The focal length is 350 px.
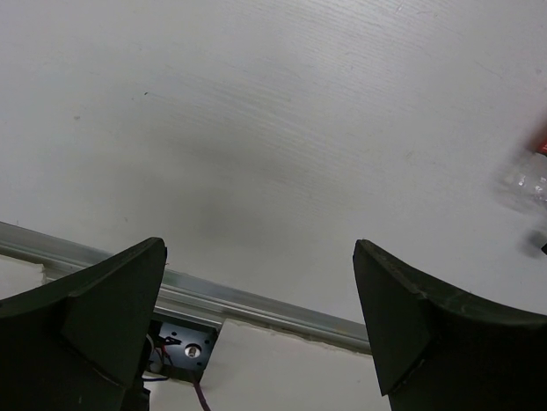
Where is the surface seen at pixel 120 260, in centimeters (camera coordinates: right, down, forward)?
(-5.1, 1.8, 11.4)

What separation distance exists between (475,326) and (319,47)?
26.6cm

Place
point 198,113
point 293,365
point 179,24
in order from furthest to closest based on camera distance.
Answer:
point 293,365 → point 198,113 → point 179,24

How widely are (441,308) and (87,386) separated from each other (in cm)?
8.9

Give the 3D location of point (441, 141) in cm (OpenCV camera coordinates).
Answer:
(15.3, -5.8, 31.5)

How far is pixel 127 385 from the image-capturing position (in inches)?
4.44

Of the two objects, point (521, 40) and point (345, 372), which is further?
point (345, 372)

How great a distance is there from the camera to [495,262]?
0.372 meters

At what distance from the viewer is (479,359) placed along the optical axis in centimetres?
5.9

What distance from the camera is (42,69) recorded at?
0.285m

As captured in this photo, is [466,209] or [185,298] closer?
[466,209]

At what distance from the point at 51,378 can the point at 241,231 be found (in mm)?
280

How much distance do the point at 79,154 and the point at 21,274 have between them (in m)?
0.163

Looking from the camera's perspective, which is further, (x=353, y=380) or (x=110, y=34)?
(x=353, y=380)

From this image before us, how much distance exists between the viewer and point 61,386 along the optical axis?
0.254ft

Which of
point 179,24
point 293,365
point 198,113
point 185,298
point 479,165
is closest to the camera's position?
point 179,24

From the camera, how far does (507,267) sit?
0.375 meters

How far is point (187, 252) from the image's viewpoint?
0.363m

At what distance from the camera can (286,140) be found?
31.3cm

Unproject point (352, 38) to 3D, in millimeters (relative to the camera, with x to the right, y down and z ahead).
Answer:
(63, -135, 278)

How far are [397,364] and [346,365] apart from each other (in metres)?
0.372

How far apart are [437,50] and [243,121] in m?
0.171

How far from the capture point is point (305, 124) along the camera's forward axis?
0.307 metres
